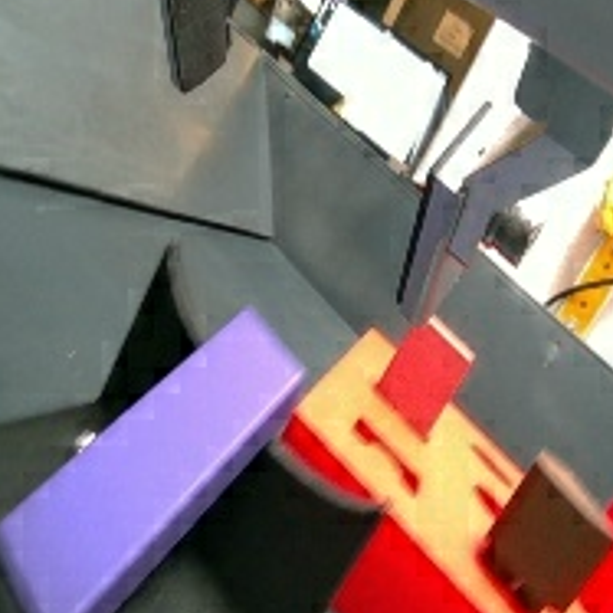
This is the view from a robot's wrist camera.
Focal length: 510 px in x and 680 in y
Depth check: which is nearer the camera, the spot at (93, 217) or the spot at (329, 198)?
Comparing how far the spot at (93, 217) and the spot at (329, 198) are from the camera, the nearer is the spot at (93, 217).
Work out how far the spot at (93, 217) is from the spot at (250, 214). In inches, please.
The Euclidean distance from the spot at (93, 217) to the spot at (250, 214) measures 10.4 inches.
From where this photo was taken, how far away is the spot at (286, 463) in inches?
In this image, the depth of the spot at (286, 463) is roughly 7.6 inches.
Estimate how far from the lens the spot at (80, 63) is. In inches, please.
The depth of the spot at (80, 63) is 15.4 inches.
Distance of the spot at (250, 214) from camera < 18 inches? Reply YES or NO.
NO
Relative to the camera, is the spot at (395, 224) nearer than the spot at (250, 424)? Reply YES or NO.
NO
